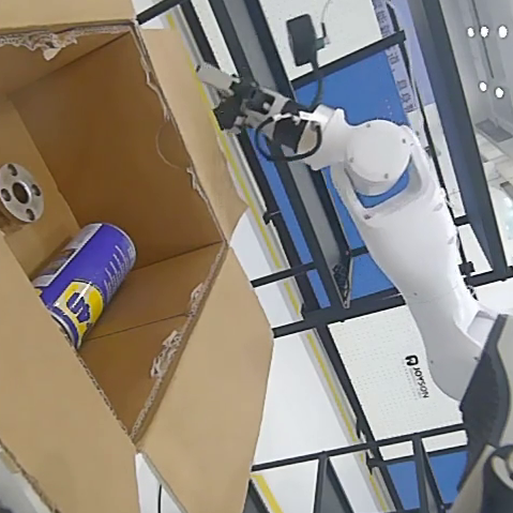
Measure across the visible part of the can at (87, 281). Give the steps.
Physical size ≈ 6.0 cm
Edges: (55, 260), (113, 299)
Apparent size = √((113 - 55)² + (299 - 260)²) = 70 px
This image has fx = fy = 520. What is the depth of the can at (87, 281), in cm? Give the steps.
Depth = focal length · physical size / apparent size = 520 · 6.0 / 70 = 44.6 cm
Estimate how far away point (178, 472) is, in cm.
32.5
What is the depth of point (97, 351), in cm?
42.6
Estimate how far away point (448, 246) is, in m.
0.627
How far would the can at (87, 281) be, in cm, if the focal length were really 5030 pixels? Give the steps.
Depth = focal length · physical size / apparent size = 5030 · 6.0 / 70 = 431.1 cm
